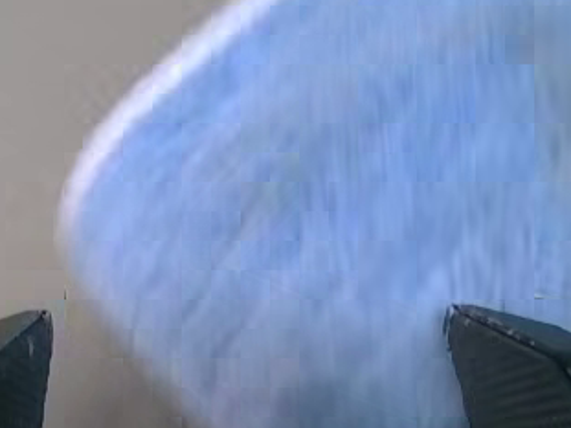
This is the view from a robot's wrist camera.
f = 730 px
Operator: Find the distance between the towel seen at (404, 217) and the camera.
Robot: 11.6 cm
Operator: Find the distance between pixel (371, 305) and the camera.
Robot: 11.0 cm
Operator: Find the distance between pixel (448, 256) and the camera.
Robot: 11.4 cm
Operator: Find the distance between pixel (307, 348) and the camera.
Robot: 10.9 cm
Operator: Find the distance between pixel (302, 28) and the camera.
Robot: 14.0 cm
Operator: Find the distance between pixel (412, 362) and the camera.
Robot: 10.8 cm
